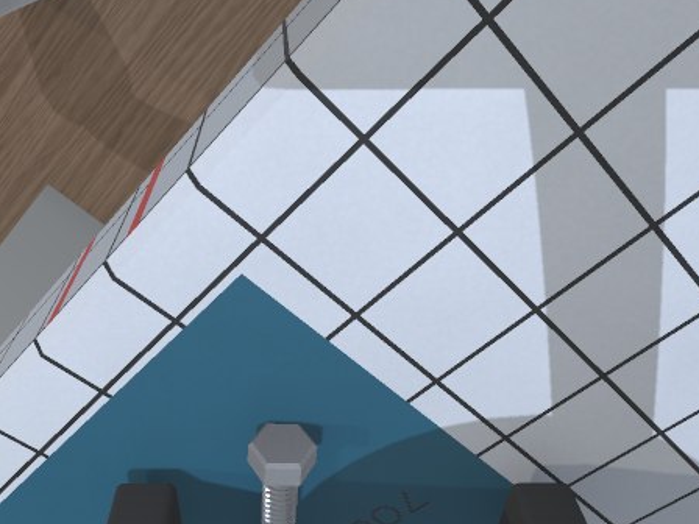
The bolt near column 281, row 470 and point column 64, row 368: distance? Round it.
=> 0.04 m.
distance from camera to point column 517, row 318? Round it.
=> 0.09 m.
Could you tell me how far apart point column 587, row 393 and point column 322, row 456 really are? Round it.
=> 0.04 m.
Please compute the straight-line distance between point column 11, row 368 and point column 517, row 318. Round it.
=> 0.08 m.
